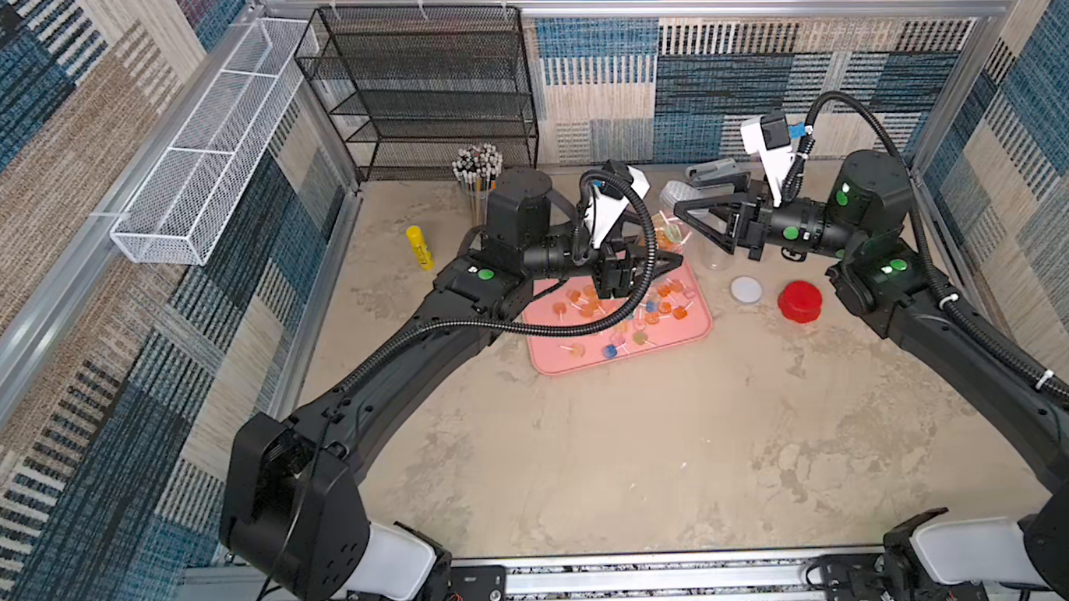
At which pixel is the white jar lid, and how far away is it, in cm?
(746, 289), 103.7 cm
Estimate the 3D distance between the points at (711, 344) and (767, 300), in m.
0.134
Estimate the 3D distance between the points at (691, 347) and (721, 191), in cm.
37.7
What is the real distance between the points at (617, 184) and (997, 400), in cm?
36.1
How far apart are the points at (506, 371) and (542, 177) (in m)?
0.448
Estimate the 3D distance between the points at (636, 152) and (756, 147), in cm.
65.6
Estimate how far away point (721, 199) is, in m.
0.620
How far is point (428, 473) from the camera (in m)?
0.854
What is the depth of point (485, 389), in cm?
93.6
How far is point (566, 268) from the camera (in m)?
0.648
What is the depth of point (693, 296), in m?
1.038
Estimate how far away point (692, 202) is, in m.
0.637
